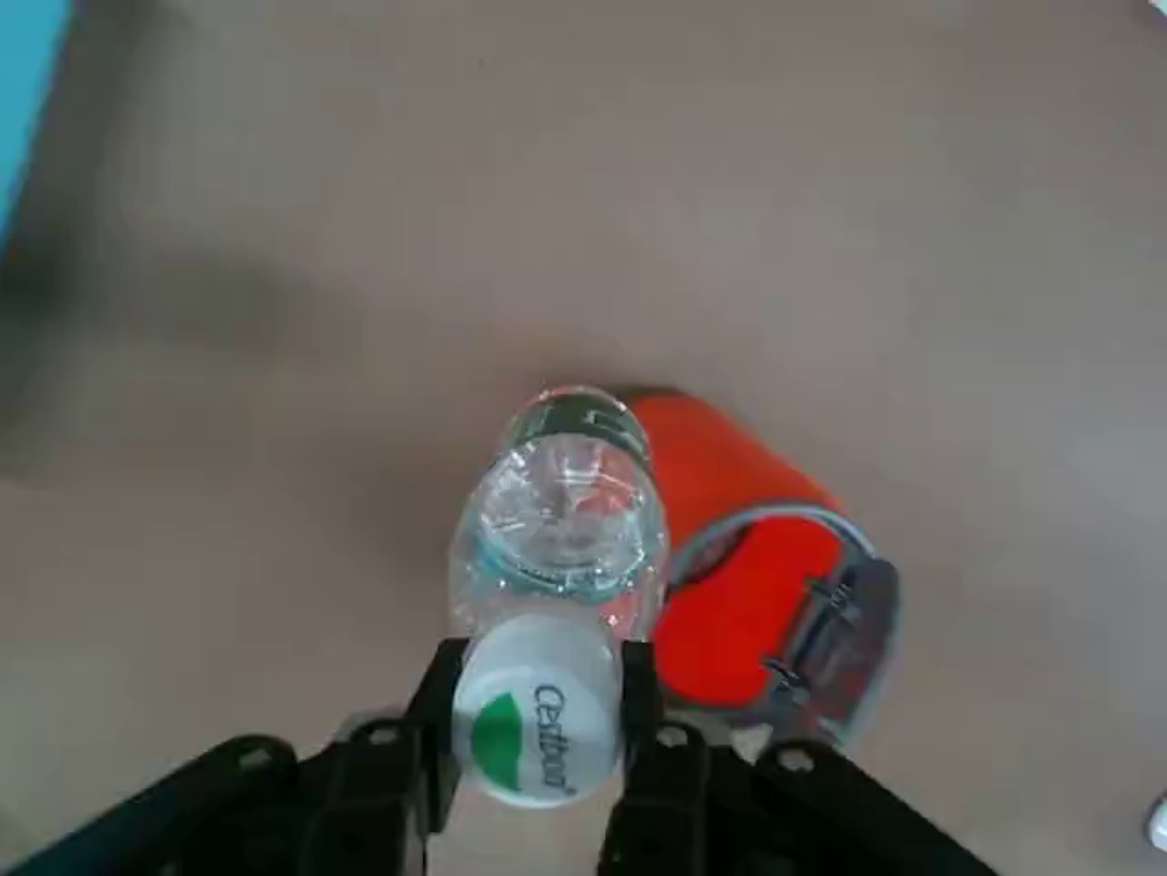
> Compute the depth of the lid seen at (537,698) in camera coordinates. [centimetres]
Its depth is about 12.3 centimetres.
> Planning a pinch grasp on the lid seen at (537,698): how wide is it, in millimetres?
I'd put it at 29 millimetres.
